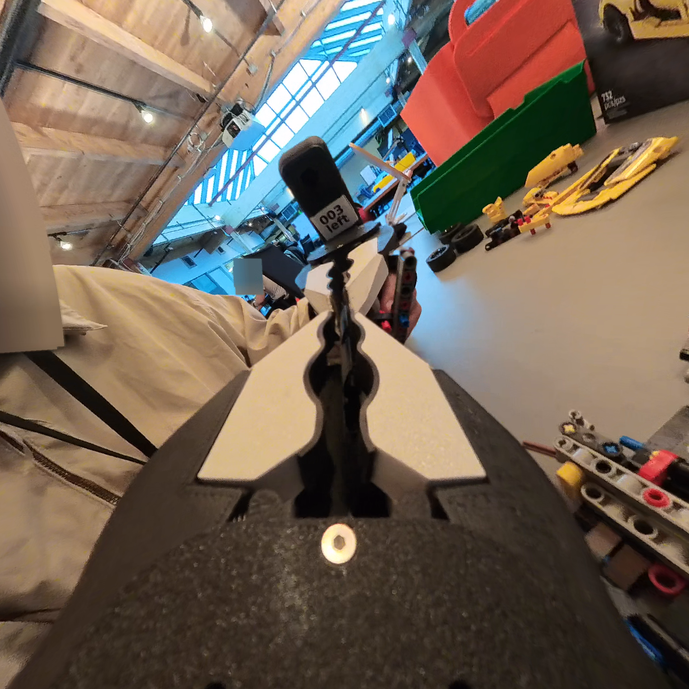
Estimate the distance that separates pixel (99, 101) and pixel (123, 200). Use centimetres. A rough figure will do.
176cm.
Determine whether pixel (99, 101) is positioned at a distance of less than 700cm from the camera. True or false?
True.
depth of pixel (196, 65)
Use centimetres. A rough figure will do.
363cm.
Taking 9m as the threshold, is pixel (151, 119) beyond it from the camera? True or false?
False.
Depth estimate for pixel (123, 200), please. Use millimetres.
4629mm.
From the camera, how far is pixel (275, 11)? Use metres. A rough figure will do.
3.39m.
